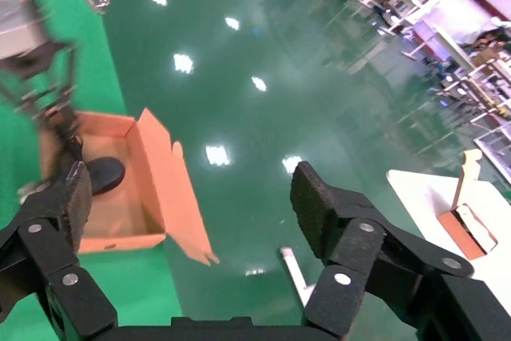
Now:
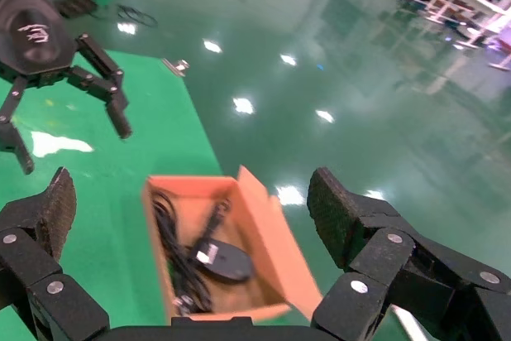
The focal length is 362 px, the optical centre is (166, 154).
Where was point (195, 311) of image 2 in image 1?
hidden
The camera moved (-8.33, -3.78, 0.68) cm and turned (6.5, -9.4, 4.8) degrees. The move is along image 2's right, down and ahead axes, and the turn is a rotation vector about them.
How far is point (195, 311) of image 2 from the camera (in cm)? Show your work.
In image 1: hidden, so can't triangulate
Depth by eye ≈ 51.8 cm
